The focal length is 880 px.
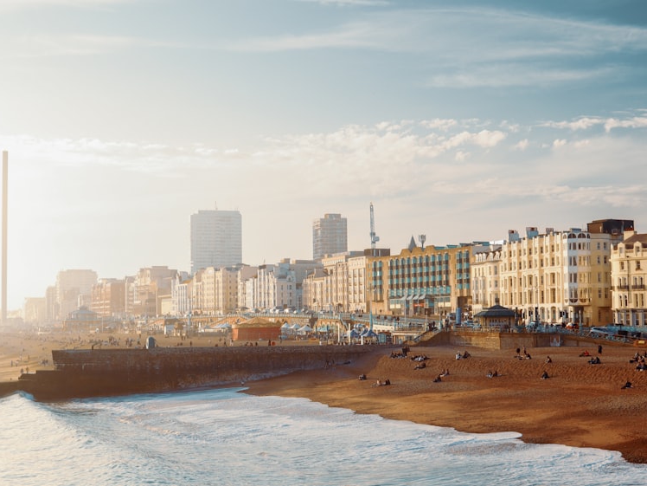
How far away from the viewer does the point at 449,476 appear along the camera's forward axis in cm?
3349

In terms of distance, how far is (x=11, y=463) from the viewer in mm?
41933

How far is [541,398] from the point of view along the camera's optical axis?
48961 millimetres

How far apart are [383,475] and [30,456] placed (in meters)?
19.5

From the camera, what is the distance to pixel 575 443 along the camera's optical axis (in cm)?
3752

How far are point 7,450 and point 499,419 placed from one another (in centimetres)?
2542

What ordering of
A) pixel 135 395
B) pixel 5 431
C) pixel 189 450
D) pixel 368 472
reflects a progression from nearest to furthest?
pixel 368 472
pixel 189 450
pixel 5 431
pixel 135 395

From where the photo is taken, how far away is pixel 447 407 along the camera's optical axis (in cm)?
4988

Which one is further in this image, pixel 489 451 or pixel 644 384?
pixel 644 384

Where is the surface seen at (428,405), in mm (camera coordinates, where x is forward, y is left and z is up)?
(51488, -6140, -9513)

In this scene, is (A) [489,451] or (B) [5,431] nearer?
(A) [489,451]

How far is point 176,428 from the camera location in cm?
5011

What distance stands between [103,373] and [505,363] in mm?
31923

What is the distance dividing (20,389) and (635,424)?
49588 mm

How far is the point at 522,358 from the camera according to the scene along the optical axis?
66841 mm

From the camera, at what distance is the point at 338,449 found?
40586 millimetres

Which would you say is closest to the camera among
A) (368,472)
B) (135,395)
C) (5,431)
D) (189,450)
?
(368,472)

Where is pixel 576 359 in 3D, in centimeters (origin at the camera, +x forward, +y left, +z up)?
(6397, -1830, -846)

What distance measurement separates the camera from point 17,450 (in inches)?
1784

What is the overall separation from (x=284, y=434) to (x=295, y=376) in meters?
29.4

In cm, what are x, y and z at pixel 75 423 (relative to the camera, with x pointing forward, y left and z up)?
(5415, 1537, -1117)

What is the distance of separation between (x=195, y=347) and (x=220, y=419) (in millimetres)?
24270

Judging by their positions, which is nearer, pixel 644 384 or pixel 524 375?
pixel 644 384
